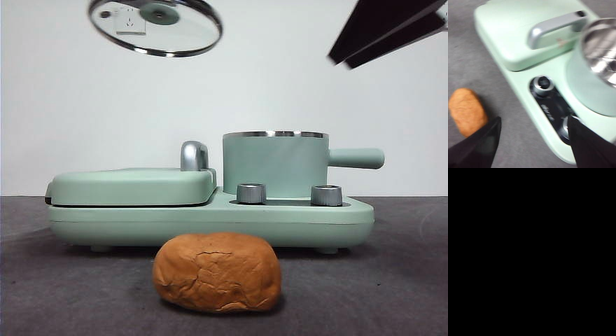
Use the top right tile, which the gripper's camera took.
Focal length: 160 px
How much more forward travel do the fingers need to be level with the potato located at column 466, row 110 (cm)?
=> Approximately 12.5 centimetres.
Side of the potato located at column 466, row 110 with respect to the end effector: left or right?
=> Left.
